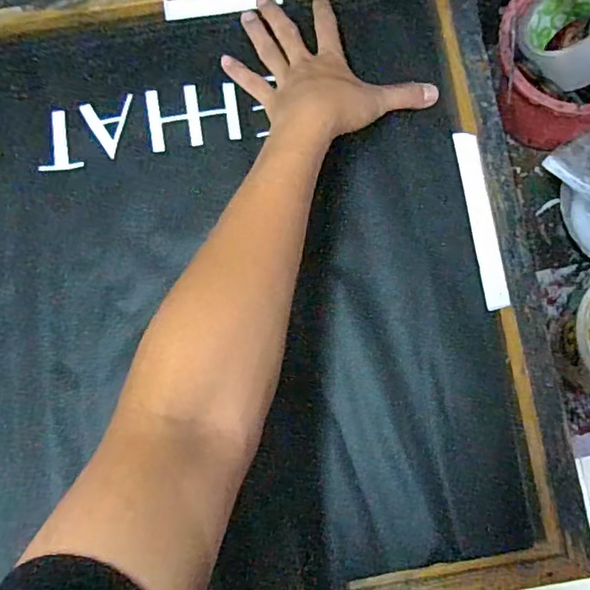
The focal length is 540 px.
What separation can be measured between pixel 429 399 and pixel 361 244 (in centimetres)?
14.2

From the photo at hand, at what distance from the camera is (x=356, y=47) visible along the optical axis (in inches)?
19.77

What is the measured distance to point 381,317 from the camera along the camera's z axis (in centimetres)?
44.8

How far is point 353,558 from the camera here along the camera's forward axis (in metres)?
0.42

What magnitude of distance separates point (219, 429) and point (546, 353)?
284 millimetres

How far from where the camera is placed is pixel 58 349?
1.619ft

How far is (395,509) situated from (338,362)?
0.414 ft

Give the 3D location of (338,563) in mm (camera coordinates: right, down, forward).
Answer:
(36, 211, 420)

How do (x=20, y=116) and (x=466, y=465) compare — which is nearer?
(x=466, y=465)

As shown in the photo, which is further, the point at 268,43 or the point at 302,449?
the point at 268,43

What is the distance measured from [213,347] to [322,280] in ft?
0.56

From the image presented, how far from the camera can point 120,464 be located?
0.26 m

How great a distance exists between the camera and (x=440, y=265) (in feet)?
1.48

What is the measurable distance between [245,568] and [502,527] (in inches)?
8.07

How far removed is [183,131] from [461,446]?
0.37m

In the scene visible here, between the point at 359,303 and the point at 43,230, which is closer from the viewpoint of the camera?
the point at 359,303

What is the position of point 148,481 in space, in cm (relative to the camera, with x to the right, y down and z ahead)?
(-6.5, 8.6, 25.9)

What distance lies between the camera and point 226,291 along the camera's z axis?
319 millimetres

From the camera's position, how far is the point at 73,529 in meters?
0.24

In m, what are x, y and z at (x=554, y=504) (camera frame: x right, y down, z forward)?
(0.208, 0.168, 0.404)

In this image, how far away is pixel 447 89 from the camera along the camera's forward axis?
1.589 ft
